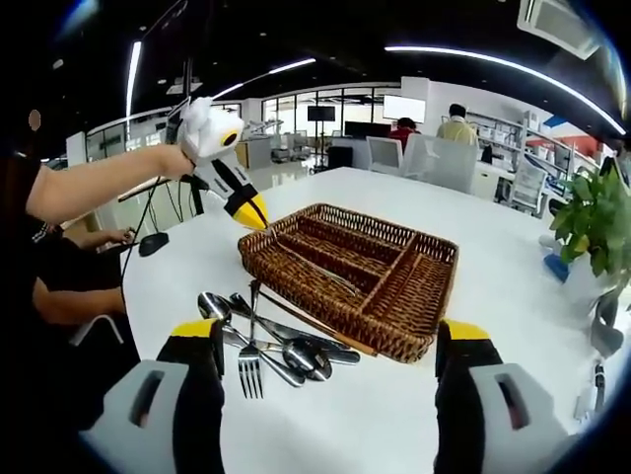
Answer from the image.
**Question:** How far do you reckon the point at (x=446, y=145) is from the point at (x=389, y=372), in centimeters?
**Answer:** 115.1 cm.

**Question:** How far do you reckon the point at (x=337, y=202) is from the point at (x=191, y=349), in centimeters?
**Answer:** 63.2 cm.

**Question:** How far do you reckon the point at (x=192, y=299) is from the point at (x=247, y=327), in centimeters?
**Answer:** 12.1 cm.

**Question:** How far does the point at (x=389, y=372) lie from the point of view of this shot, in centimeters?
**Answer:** 19.4 cm.

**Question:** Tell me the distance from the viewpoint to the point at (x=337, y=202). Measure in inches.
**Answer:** 26.6 in.

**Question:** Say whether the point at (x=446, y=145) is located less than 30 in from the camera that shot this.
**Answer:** No.

